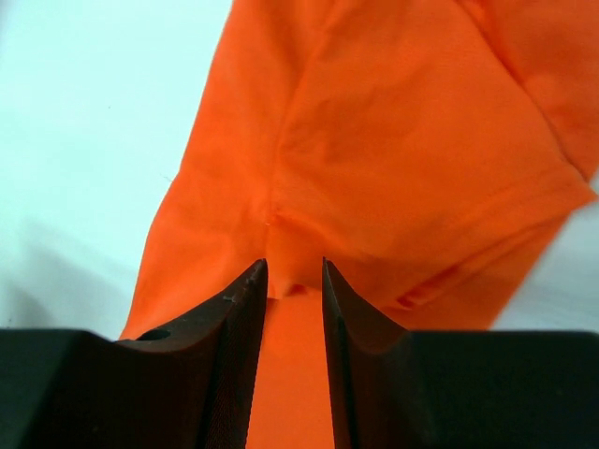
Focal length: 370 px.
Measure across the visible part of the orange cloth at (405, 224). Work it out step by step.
Physical size ≈ 21.9 cm
Endpoints: (153, 224), (560, 224)
Size in the image = 560 - 153 = 407 px
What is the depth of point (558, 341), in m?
0.034
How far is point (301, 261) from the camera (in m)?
0.180
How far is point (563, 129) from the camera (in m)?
0.150
